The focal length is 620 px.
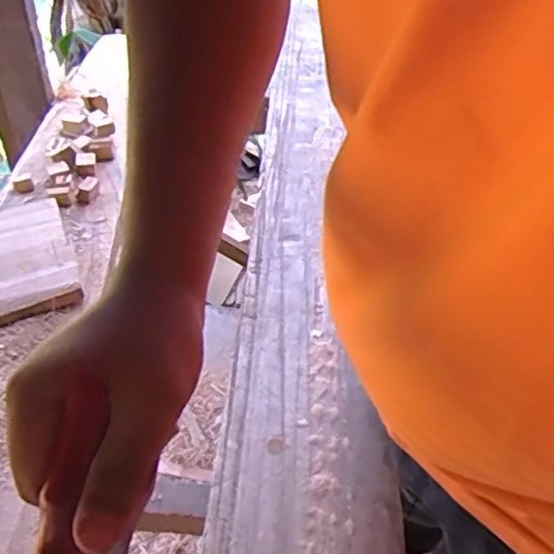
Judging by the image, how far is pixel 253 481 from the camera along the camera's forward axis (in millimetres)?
508

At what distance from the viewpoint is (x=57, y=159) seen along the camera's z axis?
86.4cm

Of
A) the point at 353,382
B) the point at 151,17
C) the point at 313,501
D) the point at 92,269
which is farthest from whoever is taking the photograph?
the point at 92,269

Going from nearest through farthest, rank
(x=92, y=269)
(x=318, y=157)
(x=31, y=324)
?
(x=31, y=324), (x=92, y=269), (x=318, y=157)

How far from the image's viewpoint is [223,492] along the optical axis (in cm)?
50.1

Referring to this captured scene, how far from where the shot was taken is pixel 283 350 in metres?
0.616

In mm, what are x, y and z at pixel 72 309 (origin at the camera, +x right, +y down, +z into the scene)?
(-221, 36, 659)

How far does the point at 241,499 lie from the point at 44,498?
0.892 ft

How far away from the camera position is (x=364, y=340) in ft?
1.082

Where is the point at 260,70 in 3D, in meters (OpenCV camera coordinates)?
(-0.010, -0.116, 0.354)

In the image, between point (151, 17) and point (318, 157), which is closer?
point (151, 17)

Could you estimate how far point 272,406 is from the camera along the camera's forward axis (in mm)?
562

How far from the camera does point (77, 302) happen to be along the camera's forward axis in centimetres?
66.6

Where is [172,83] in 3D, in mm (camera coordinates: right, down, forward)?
(-55, -101, 326)

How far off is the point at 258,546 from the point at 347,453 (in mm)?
108

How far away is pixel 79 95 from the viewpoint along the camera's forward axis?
3.595ft

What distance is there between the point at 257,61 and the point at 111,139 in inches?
24.40

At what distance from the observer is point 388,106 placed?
205mm

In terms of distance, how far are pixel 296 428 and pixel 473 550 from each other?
18.0 cm

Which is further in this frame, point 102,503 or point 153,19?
point 153,19

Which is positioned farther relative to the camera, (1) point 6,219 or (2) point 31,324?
(1) point 6,219

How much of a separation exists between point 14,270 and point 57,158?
9.43 inches

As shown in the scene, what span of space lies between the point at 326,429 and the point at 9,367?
0.322 metres
